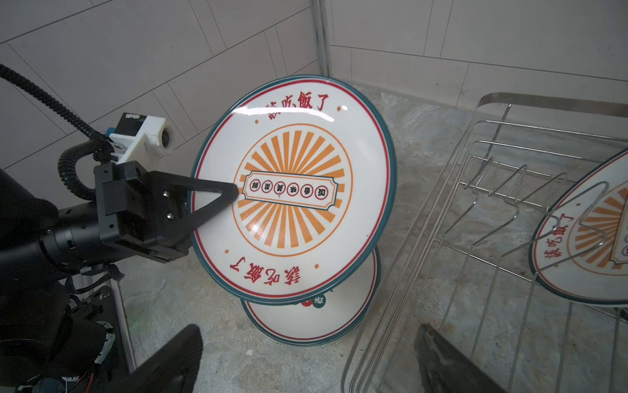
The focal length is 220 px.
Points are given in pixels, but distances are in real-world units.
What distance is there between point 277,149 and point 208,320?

Looks like 9.9 in.

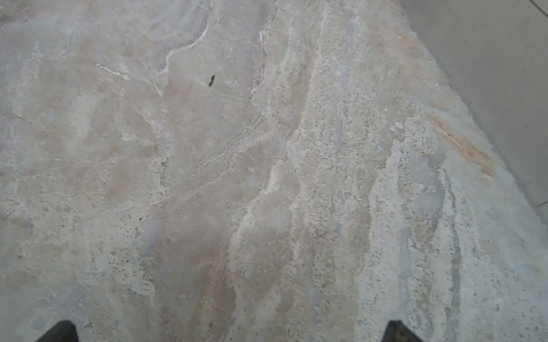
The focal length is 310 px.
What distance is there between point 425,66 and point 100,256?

Looks like 11.5 in.

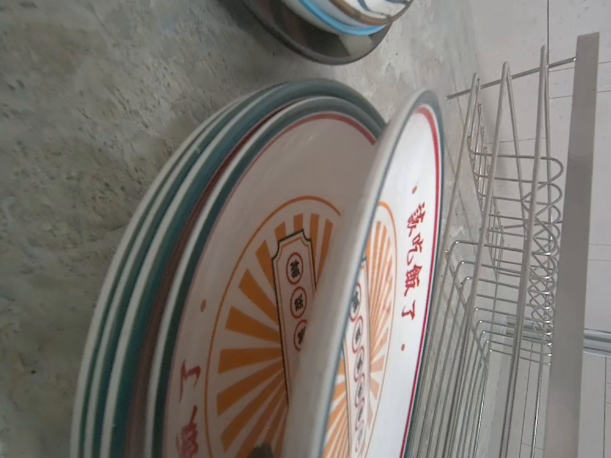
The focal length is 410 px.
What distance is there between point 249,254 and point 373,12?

Looks like 4.6 in.

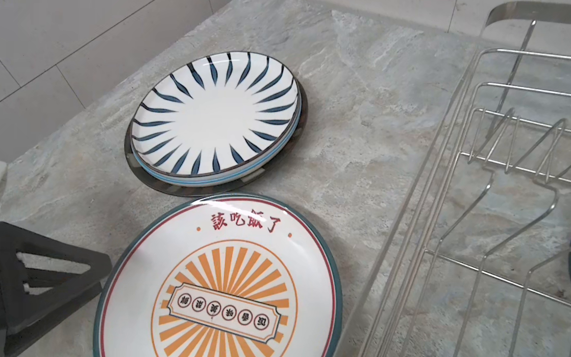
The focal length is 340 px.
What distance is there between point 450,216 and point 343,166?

Looks like 4.5 in.

